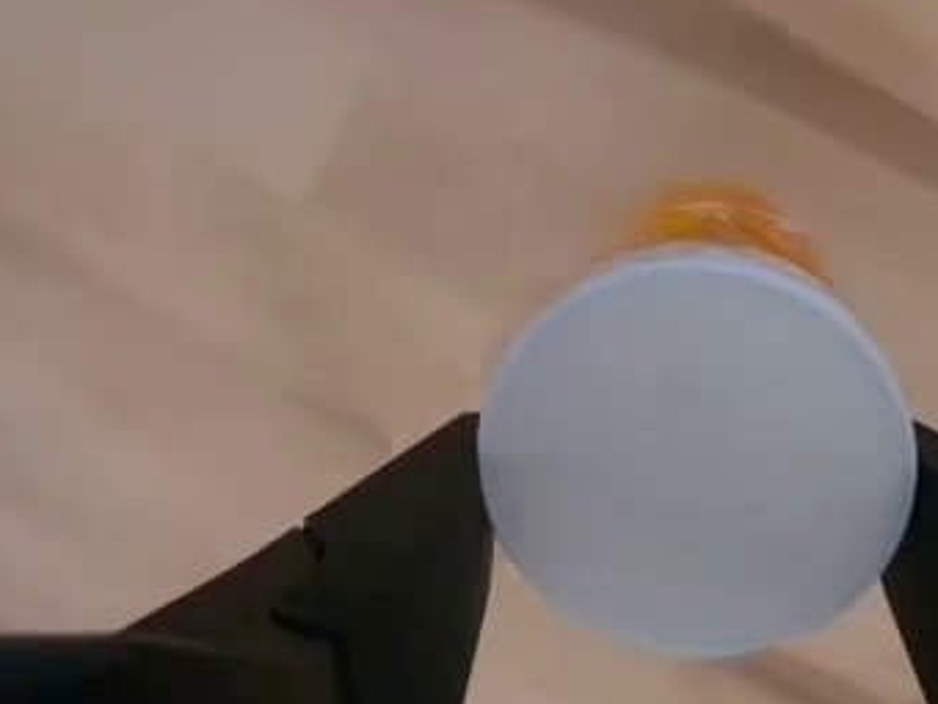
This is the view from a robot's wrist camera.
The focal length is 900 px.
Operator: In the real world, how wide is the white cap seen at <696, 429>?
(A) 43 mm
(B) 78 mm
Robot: A
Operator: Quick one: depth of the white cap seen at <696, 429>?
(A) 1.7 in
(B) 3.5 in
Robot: B
